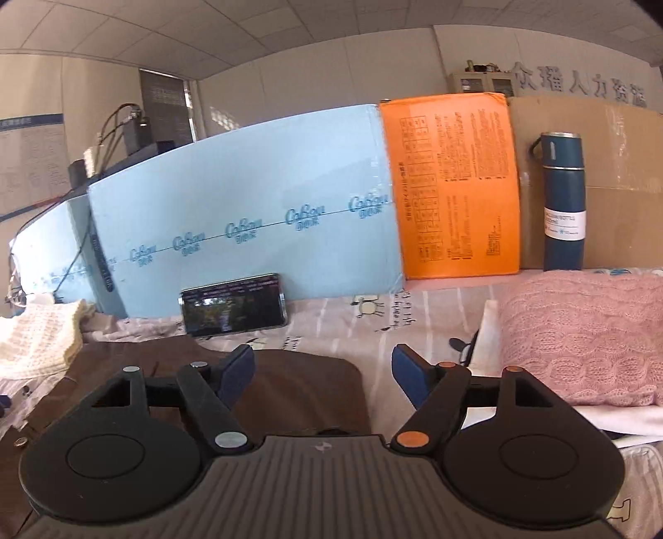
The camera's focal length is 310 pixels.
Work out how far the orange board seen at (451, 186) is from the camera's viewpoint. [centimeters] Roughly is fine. 42 centimeters
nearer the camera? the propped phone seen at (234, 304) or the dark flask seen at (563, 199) the dark flask
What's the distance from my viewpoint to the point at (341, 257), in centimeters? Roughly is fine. 43 centimeters
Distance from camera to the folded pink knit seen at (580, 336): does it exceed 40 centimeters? no
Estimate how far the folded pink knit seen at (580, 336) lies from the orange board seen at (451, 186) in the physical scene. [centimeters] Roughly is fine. 31 centimeters
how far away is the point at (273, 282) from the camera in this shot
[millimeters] 432 millimeters
